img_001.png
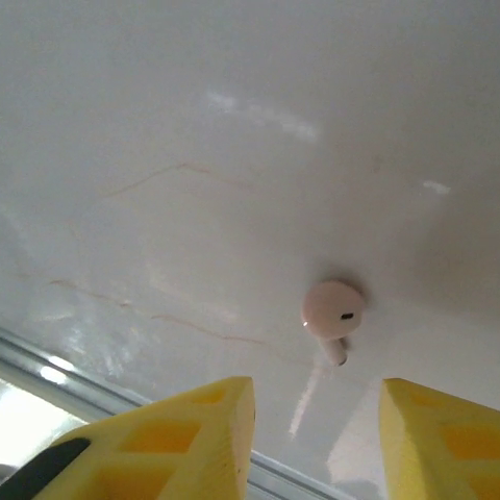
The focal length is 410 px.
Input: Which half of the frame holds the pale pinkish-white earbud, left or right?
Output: right
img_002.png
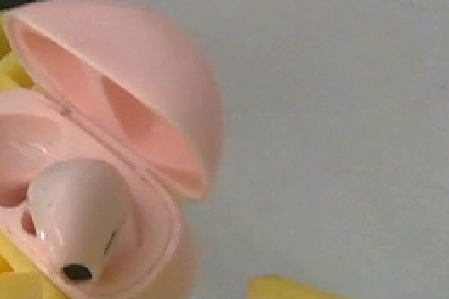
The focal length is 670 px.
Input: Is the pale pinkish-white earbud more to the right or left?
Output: left
